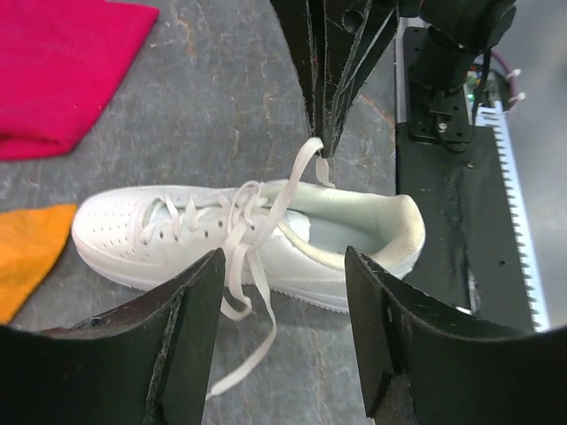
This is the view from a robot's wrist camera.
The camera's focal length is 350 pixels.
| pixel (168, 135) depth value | 39.2 centimeters. |
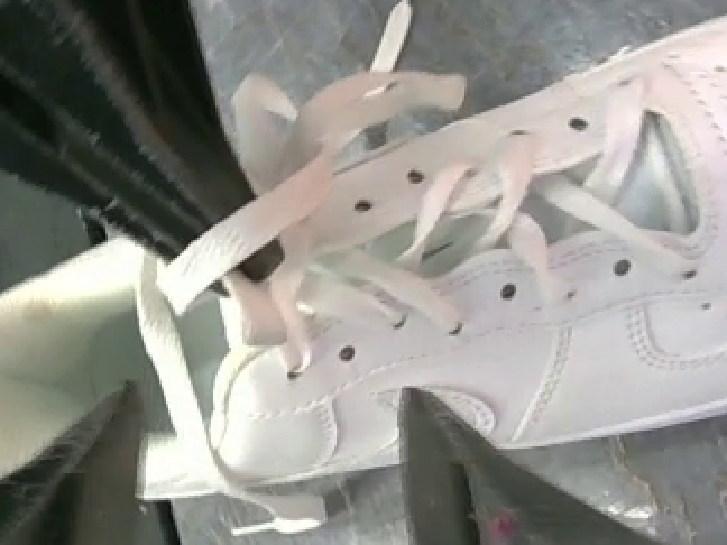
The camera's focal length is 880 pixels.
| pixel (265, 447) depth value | 21.3 centimeters. |
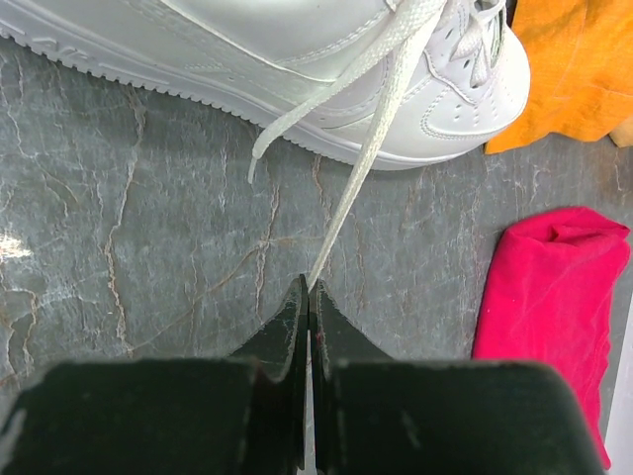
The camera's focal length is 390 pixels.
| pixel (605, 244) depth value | 38.4 centimeters. |
